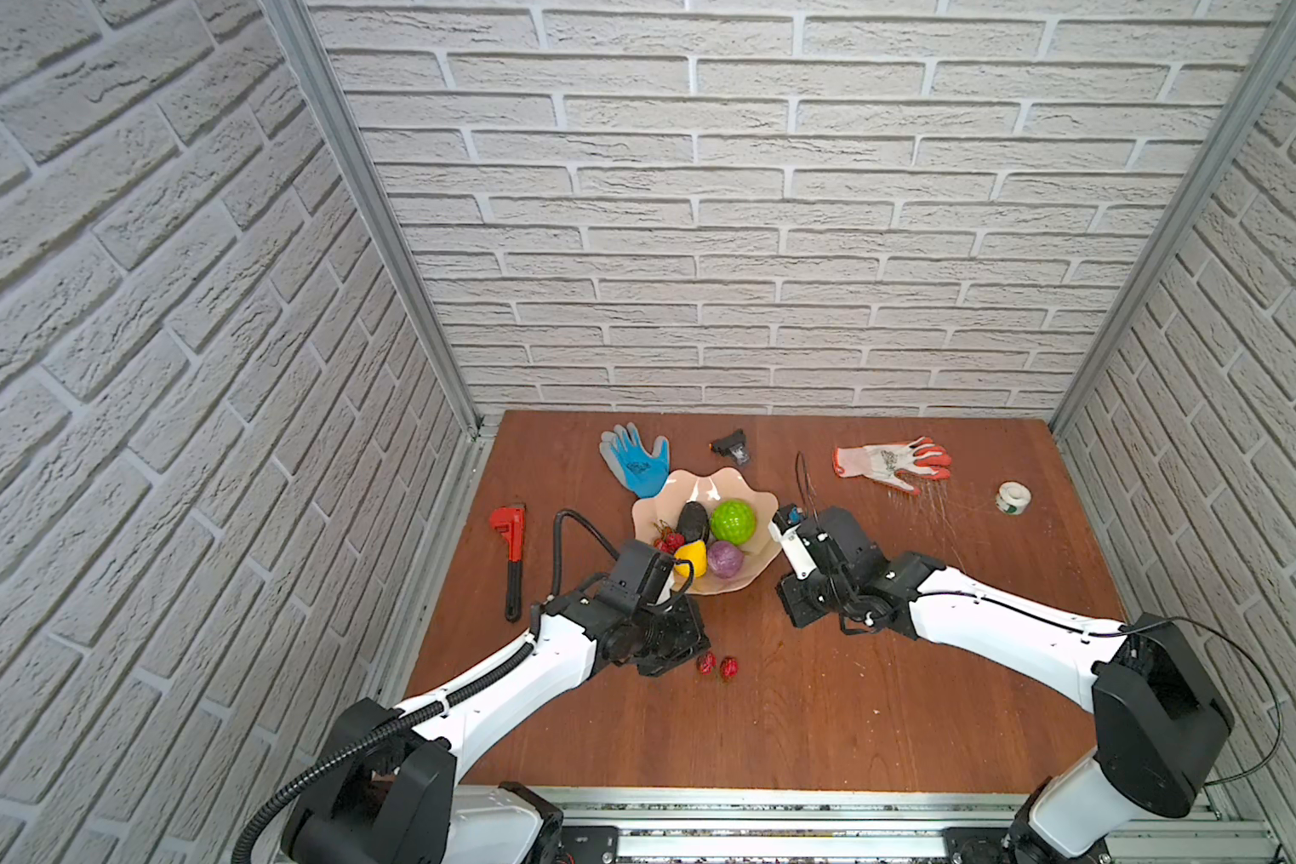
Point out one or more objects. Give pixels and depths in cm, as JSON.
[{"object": "green bumpy fake fruit", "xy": [733, 522], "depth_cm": 99.4}, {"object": "purple fake cabbage", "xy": [725, 559], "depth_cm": 96.7}, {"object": "white red work glove", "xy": [894, 464], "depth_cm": 117.7}, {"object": "black small relay part", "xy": [734, 445], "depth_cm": 118.7}, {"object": "blue work glove", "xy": [642, 473], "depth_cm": 114.4}, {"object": "white tape roll", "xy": [1013, 497], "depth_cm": 110.5}]
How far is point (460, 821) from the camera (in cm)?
50.8
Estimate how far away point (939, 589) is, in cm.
59.8
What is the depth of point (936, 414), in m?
1.28
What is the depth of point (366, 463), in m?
0.92
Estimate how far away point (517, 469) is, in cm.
116.0
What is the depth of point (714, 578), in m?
0.99
